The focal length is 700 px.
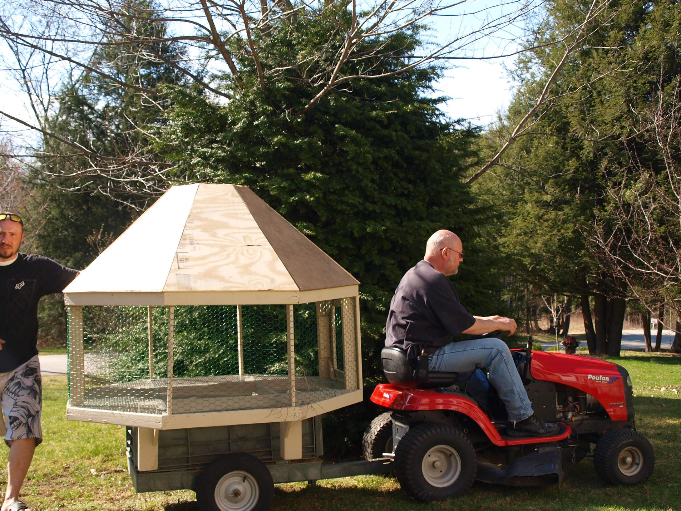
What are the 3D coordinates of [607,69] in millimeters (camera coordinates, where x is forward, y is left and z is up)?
(17337, -6714, 4677)

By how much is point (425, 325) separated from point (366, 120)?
9.05ft

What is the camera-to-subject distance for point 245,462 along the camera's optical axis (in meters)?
4.45

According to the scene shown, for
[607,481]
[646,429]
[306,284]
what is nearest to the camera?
[306,284]

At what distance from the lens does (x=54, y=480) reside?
5729mm

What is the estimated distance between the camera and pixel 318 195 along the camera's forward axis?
21.3 feet

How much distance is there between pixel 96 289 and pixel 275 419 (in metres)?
1.37

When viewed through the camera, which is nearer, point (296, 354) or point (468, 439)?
point (468, 439)

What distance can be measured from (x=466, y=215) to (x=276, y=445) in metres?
3.48

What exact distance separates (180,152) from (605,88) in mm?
14249

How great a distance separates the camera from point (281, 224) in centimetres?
528

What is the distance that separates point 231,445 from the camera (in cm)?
465

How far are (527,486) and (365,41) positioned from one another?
4.62 m

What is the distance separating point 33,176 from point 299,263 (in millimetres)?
23153

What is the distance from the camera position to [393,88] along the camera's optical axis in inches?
285

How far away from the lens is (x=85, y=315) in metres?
5.23

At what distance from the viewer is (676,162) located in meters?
16.8

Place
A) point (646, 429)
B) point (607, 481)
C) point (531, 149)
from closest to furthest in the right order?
point (607, 481), point (646, 429), point (531, 149)

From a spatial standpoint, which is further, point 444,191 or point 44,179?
point 44,179

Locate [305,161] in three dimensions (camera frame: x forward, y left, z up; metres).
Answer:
(6.67, 0.33, 0.90)

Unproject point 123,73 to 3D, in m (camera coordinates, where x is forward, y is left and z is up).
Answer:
(12.38, 3.82, 3.20)

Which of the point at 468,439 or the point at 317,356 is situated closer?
the point at 468,439

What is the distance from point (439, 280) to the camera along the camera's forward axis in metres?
4.83
